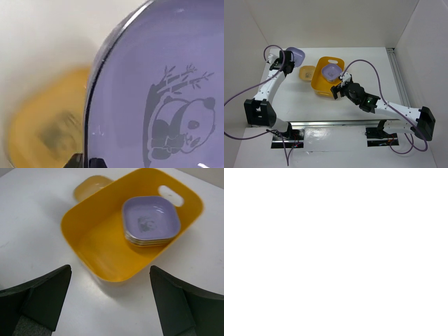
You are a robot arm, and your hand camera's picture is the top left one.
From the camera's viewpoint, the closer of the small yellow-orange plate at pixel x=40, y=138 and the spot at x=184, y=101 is the spot at x=184, y=101.
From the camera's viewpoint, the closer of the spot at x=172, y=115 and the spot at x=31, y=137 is the spot at x=172, y=115.
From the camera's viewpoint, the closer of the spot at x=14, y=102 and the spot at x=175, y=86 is the spot at x=175, y=86.
